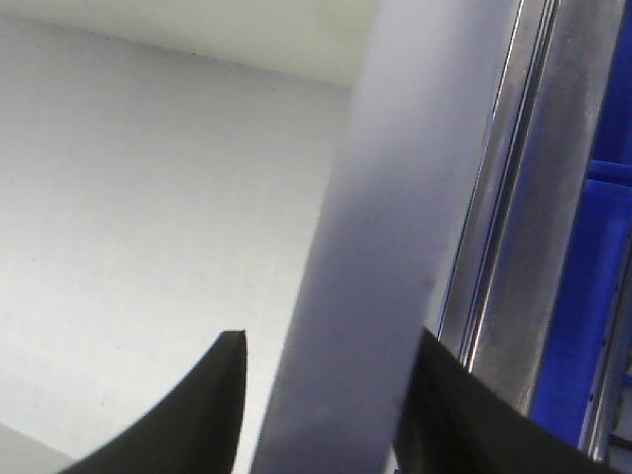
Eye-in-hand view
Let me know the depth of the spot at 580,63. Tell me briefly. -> Along the camera's viewing axis, the spot at 580,63 is 0.272 m out.
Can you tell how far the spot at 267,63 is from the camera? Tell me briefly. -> The spot at 267,63 lies at roughly 0.277 m from the camera.
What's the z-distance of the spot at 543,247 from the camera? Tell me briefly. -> From the viewpoint of this photo, the spot at 543,247 is 0.263 m away.
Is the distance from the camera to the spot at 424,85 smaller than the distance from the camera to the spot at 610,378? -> yes
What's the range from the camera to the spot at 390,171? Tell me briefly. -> From the lens, the spot at 390,171 is about 0.077 m away.
